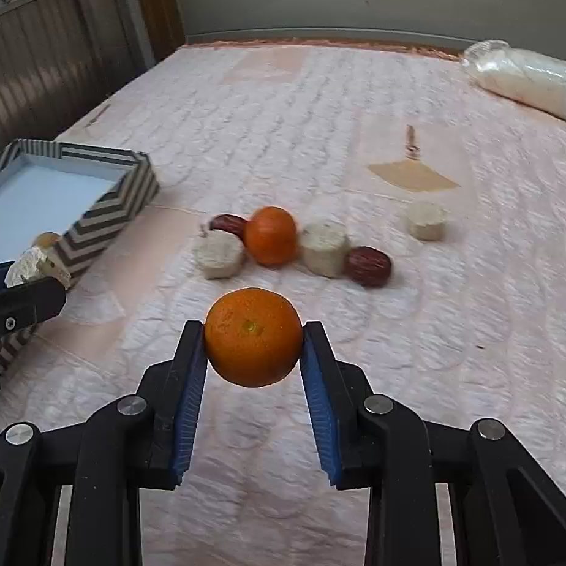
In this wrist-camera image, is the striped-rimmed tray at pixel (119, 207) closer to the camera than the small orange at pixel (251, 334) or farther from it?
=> farther
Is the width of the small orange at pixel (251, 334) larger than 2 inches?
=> no
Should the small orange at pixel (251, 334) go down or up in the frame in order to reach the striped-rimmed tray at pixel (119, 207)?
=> up
